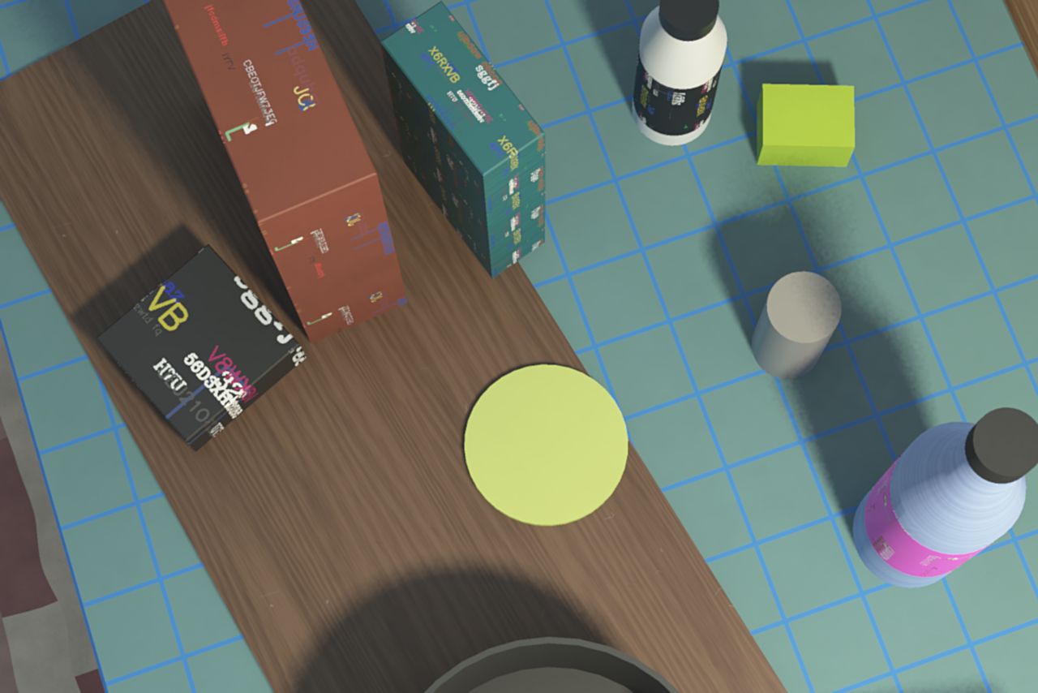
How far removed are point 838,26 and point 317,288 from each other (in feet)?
1.163

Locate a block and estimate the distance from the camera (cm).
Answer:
[805,125], 106.4 cm

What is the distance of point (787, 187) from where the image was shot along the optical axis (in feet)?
3.568

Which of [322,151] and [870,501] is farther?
[870,501]

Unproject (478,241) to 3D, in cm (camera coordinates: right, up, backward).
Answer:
(-2.2, 5.7, -103.7)

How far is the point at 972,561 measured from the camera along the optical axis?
1.031 meters

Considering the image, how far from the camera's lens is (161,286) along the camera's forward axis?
1043 millimetres

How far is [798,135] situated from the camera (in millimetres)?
1062

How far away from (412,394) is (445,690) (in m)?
0.182

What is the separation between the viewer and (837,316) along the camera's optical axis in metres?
0.989

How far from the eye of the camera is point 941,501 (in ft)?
2.866

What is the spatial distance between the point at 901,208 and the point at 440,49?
305mm

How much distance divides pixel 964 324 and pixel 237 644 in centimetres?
43.6

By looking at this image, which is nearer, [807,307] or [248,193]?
[248,193]

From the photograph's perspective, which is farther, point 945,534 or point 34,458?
point 34,458

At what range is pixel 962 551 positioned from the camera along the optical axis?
35.75 inches

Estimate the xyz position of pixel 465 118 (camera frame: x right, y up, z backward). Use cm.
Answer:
(-2.6, 11.0, -91.9)

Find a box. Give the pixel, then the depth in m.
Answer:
(202, 347), 1.034 m

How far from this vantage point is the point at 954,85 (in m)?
1.103
